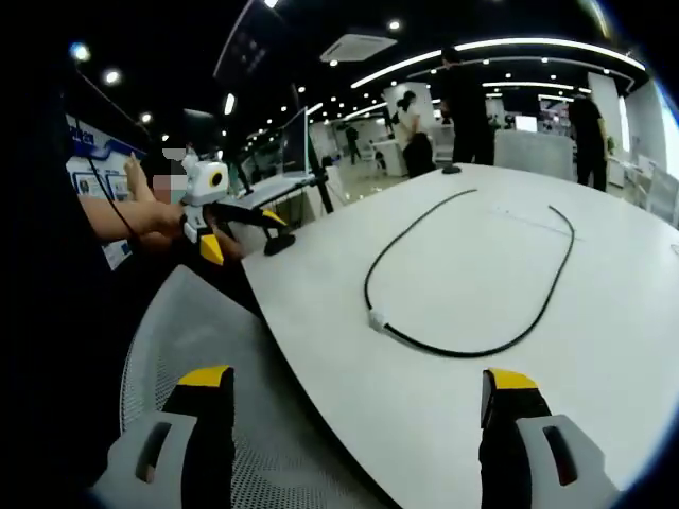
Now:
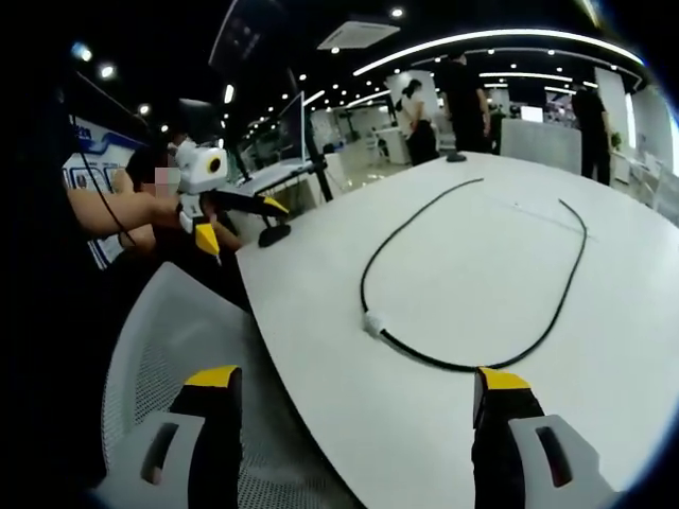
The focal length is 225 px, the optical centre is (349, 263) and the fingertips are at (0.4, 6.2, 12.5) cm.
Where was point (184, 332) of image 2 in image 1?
[200, 331]
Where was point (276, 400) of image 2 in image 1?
[288, 399]
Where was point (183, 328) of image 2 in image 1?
[199, 327]
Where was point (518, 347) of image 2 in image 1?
[506, 337]
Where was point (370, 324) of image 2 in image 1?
[374, 320]
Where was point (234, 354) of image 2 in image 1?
[248, 354]
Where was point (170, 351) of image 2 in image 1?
[183, 352]
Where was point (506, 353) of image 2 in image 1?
[496, 341]
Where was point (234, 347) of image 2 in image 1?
[247, 347]
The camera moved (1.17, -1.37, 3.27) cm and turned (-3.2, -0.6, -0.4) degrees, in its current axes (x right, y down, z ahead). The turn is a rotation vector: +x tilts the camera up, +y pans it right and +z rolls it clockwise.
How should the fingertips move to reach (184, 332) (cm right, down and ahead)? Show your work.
Same point in image 1: (200, 331)
Lens distortion: too large to triangulate
Estimated depth ≈ 22.9 cm
Right of the camera ≈ -22.0 cm
Down from the camera ≈ 9.2 cm
From the fingertips = (right, down, depth) - fingertips = (-22.0, 9.2, 22.9) - (0.4, 6.2, 12.5) = (-22.4, 3.0, 10.4) cm
Between the fingers? no
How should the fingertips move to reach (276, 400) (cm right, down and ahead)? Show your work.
Same point in image 1: (288, 399)
Lens distortion: too large to triangulate
Estimated depth ≈ 23.1 cm
Right of the camera ≈ -9.0 cm
Down from the camera ≈ 17.0 cm
From the fingertips = (right, down, depth) - fingertips = (-9.0, 17.0, 23.1) - (0.4, 6.2, 12.5) = (-9.4, 10.8, 10.6) cm
Between the fingers? no
